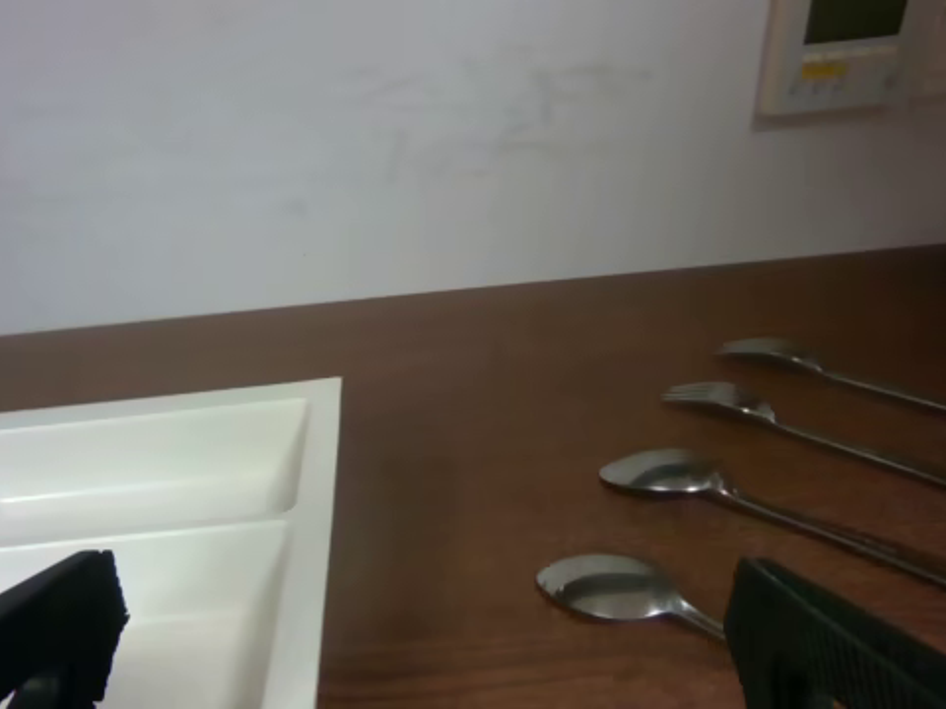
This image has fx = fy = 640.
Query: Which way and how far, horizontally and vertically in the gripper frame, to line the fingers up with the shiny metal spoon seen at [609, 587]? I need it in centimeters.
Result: Right by 9.1 cm, down by 15.9 cm.
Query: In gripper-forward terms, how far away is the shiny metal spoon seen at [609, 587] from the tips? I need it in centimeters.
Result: 16.0 cm.
